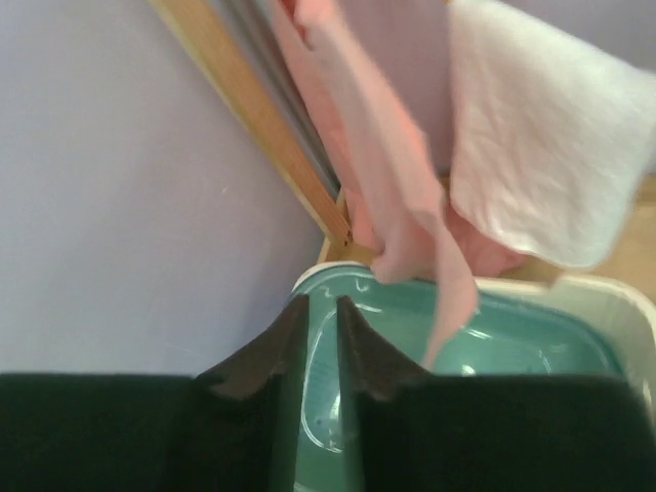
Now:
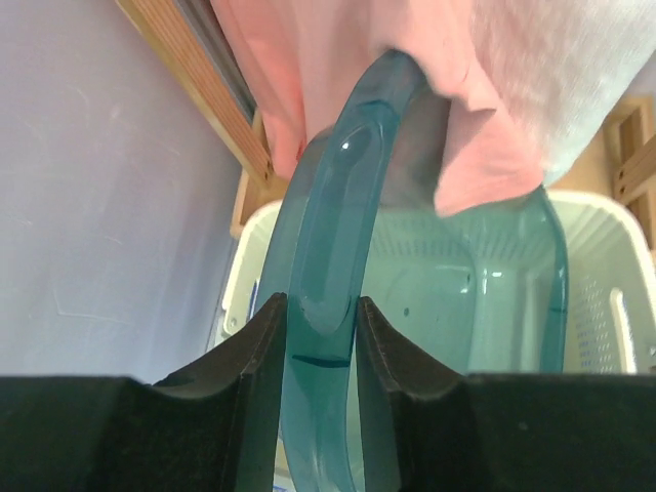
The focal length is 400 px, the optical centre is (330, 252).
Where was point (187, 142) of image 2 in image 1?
[278, 212]
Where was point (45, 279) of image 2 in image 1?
[158, 313]
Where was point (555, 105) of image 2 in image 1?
[574, 194]
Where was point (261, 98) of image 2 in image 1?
[345, 179]
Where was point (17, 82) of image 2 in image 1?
[162, 170]
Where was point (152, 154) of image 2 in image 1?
[249, 221]
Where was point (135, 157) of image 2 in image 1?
[236, 223]
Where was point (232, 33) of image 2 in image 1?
[320, 128]
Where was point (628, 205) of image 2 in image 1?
out of view
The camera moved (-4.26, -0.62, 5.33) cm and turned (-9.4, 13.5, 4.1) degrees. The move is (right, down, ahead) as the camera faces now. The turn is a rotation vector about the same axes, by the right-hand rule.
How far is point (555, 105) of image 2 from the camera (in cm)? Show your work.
Same point in image 1: (574, 194)
Lens distortion: small
Corrected for the turn = (574, 194) rotated by (9.4, -13.5, -4.1) degrees = (459, 121)
Parallax in x = 459 - 555 = -96 px
Pixels from centre = 459 - 330 = 129 px
Depth = (focal length * move right - pixels from centre * move ahead) / parallax = (400 * (-4.26) - 129 * 5.33) / (-96) = (-1704 - 687.57) / (-96) = -2391.57 / (-96) = 24.9 cm
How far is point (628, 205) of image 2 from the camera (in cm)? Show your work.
Same point in image 1: out of view, so can't triangulate
Depth ≈ 53.1 cm
